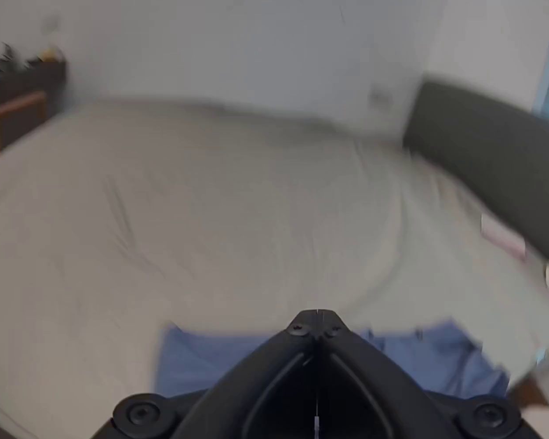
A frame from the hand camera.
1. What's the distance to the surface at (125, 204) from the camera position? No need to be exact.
19 in.
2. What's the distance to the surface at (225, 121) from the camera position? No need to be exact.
43 in.
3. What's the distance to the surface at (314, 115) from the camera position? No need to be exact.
55 in.
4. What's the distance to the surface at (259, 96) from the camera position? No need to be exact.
52 in.
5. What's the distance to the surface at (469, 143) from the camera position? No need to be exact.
37 in.
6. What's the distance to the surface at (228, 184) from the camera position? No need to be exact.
25 in.
